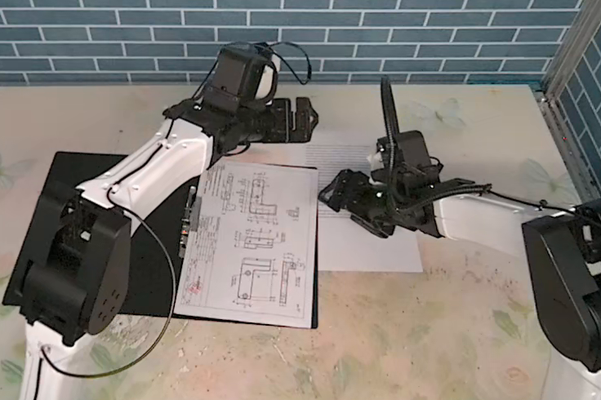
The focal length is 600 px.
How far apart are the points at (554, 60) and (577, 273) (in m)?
0.836
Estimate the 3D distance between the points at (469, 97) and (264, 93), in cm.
42.4
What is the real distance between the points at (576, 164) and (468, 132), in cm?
22.9
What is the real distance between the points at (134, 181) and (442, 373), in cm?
56.4
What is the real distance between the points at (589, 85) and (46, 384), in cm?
109.1
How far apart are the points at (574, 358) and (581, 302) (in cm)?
5.4
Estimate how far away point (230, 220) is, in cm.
103.5
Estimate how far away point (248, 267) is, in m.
0.975
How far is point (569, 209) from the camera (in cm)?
57.7
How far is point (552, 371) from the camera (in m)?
0.595
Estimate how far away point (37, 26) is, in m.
1.174
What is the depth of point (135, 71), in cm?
126.3
